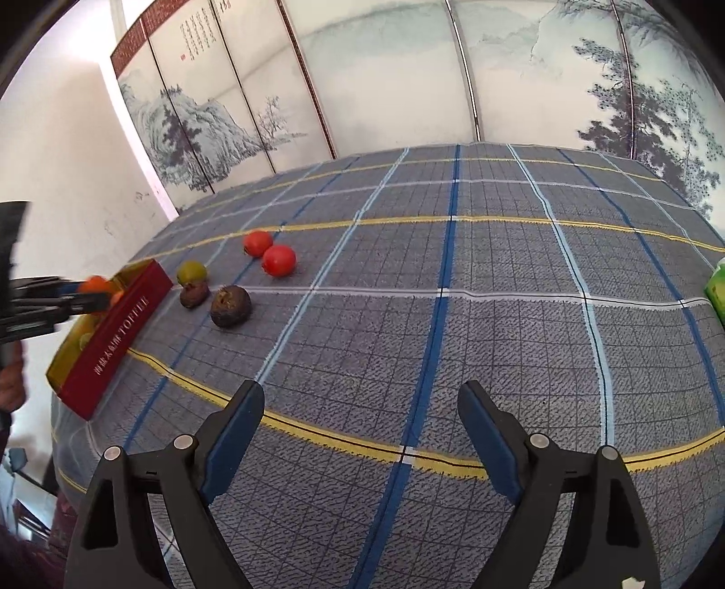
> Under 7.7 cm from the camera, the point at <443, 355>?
No.
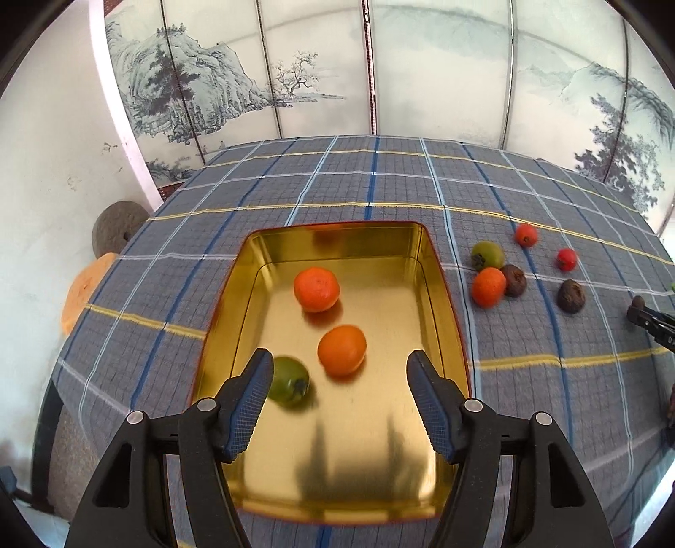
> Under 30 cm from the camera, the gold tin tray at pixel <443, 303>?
Yes.
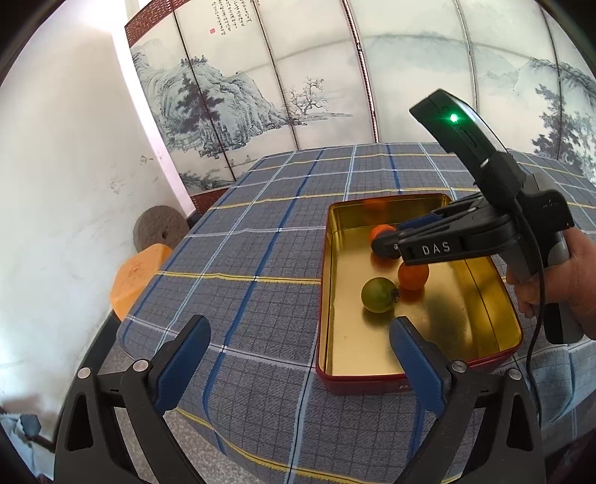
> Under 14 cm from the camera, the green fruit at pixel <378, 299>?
No.
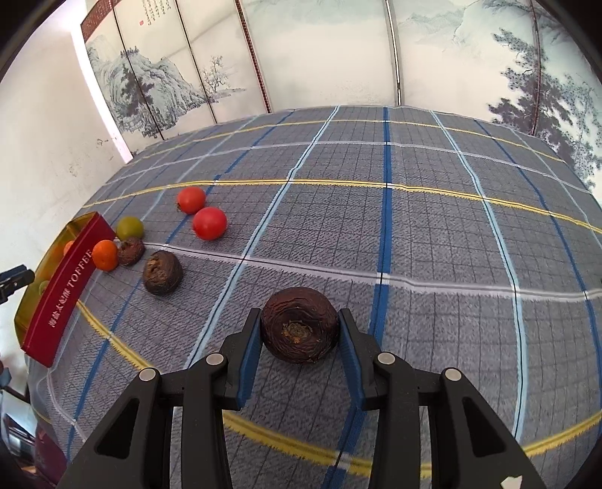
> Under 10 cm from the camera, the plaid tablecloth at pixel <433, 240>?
No.
